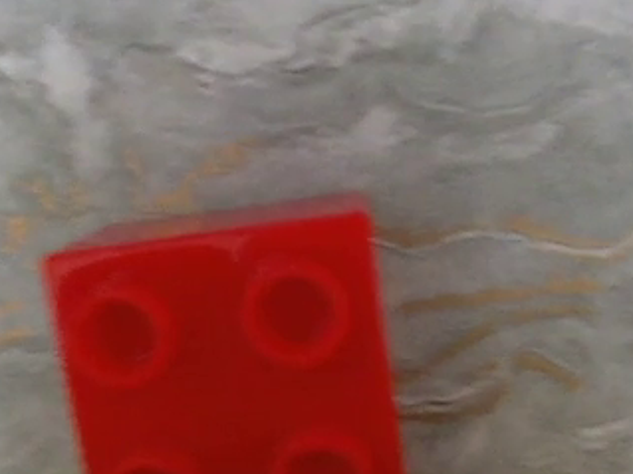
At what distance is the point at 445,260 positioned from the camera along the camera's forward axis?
0.295 feet

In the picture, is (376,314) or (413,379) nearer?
(376,314)

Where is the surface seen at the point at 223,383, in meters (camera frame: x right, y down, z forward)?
(-0.009, 0.014, 0.071)

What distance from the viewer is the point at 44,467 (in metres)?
0.10

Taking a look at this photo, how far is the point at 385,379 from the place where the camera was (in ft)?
0.23

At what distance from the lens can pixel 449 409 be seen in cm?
9.3

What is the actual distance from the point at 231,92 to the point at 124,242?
2.6 centimetres

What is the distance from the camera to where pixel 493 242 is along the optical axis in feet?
0.29

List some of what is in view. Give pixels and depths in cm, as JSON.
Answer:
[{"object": "long red brick", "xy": [241, 445], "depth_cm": 7.2}]

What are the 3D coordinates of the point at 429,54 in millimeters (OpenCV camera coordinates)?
(12, -20, 86)

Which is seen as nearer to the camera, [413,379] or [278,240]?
[278,240]

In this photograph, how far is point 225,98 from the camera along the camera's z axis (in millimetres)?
88

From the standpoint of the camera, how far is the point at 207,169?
0.09 m

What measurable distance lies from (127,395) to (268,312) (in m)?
0.02

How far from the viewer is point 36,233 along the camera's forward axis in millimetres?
91
